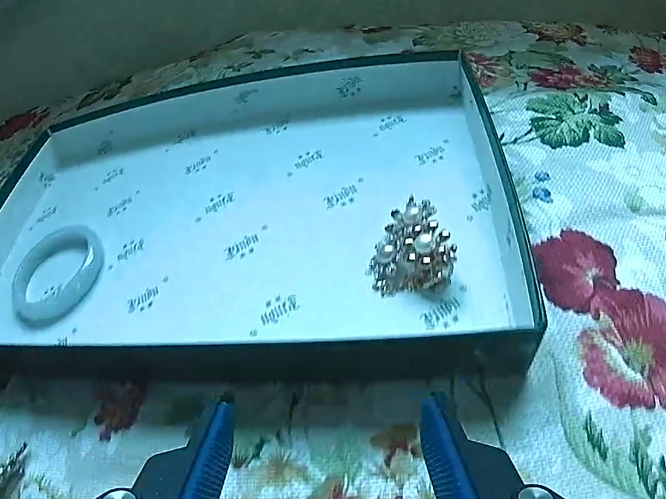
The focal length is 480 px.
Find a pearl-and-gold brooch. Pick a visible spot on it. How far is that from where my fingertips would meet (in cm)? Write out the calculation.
Where the fingertips would meet: pixel (331, 422), depth ≈ 12.9 cm
Pearl-and-gold brooch: pixel (414, 247), depth ≈ 20.4 cm
Ahead = object depth - fingertip depth = 20.4 - 12.9 = 7.5 cm
Right of the fingertips ≈ 3.6 cm
Down from the fingertips ≈ -5.5 cm
Total distance = √(ahead² + right² + down²) = √(7.5² + 3.6² + (-5.5)²) = 10.0 cm
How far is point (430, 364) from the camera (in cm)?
17.4
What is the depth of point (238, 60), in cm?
40.3
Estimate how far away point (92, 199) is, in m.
0.307
